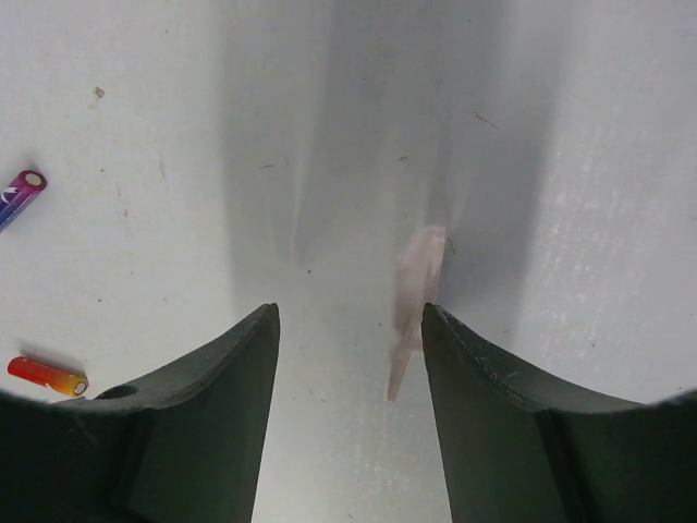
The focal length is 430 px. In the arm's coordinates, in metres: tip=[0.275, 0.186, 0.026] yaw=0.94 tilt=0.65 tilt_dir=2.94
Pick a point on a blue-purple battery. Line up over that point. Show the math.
Blue-purple battery: at (27, 185)
Where the gripper would land: (360, 299)
Offset right in the picture ≈ -0.145 m
Offset up in the picture ≈ 0.041 m
Picture right, in the arm's axes = (cos(yaw), sin(yaw)) = (cos(0.94), sin(0.94)) = (0.590, 0.808)
Picture up, in the arm's axes = (-sin(yaw), cos(yaw)) = (-0.808, 0.590)
Move = offset right * picture right + offset up * picture up = -0.145 * (0.590, 0.808) + 0.041 * (-0.808, 0.590) = (-0.119, -0.093) m
Target = tip + move = (0.275, 0.186) + (-0.119, -0.093) = (0.156, 0.093) m
Length of the move = sqrt((-0.119)^2 + (-0.093)^2) = 0.151 m
Lined up already (within 0.02 m)? 0.151 >= 0.02, so no
